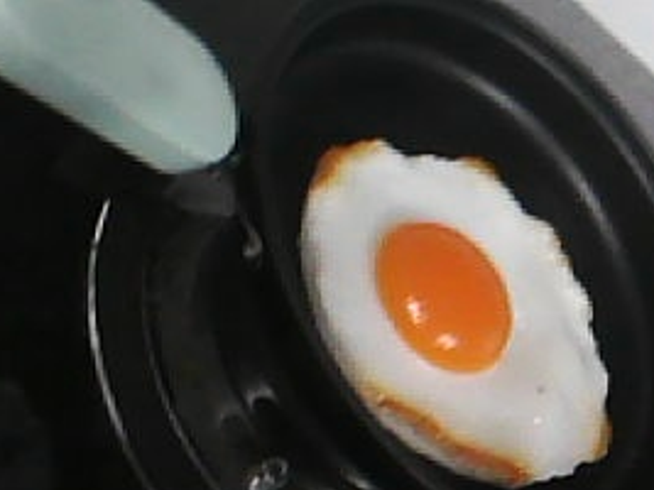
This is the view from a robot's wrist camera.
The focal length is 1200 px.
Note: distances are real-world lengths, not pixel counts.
What's the spatial distance between the spot at pixel (476,351) and the spot at pixel (503,437)?
22mm
Is distance camera to the spot at pixel (270,376) smaller than 400mm?
[A] Yes
[B] No
[A]
Which lies at a shorter distance from the camera: the spot at pixel (302,282) or the spot at pixel (148,329)?
[A] the spot at pixel (148,329)
[B] the spot at pixel (302,282)
[B]
how far apart the spot at pixel (148,329) and the spot at pixel (202,221)
[A] 37mm
[B] 51mm
[A]
Estimate the distance between the camera and the spot at pixel (202,221).
[A] 343mm
[B] 164mm
[C] 718mm
[A]
